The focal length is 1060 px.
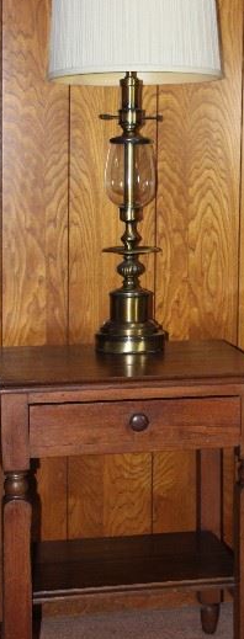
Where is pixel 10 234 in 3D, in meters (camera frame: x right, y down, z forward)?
(-0.23, -0.18, 2.21)

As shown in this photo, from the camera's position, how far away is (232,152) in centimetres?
229

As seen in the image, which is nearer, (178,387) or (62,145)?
(178,387)

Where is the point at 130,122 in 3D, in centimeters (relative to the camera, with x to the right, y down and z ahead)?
(2, -37, 199)

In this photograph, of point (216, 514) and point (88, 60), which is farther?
point (216, 514)

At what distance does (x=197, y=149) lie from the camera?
2275 mm

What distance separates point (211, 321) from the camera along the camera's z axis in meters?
2.34

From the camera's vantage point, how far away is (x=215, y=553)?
210 centimetres

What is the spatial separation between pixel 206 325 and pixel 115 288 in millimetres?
225

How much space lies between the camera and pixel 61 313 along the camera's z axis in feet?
7.42

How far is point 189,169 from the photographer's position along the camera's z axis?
2280 millimetres

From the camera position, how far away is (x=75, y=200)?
7.32ft

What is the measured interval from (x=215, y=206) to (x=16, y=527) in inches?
34.1

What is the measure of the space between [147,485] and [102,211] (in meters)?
0.62

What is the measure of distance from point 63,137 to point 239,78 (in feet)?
1.33

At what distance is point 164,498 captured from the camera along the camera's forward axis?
7.78 ft

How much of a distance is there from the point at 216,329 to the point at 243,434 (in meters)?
0.49

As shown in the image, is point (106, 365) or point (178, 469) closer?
point (106, 365)

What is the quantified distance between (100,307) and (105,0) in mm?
702

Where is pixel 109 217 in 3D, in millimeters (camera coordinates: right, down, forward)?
(-28, -218, 2255)

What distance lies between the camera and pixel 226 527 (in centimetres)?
243
